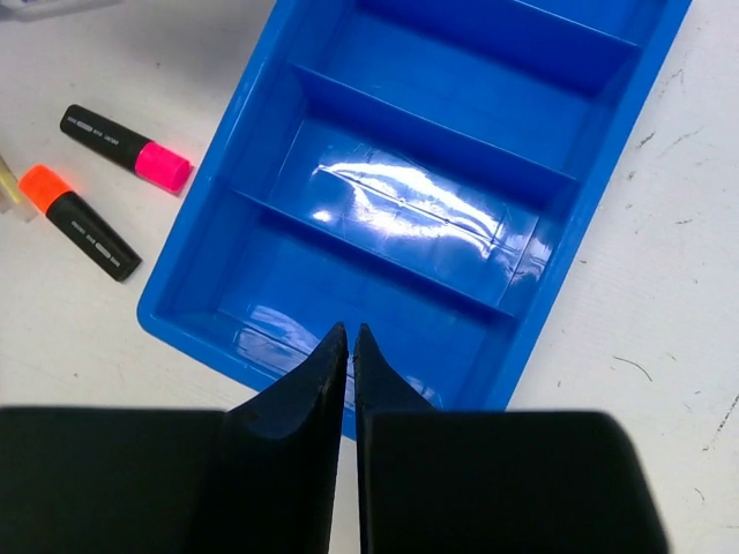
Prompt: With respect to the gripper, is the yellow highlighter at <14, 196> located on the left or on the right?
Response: left

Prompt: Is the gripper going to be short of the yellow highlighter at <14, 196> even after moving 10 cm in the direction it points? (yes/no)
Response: yes

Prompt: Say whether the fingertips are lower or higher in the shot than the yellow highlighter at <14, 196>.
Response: lower

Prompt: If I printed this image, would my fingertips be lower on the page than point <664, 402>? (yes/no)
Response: no

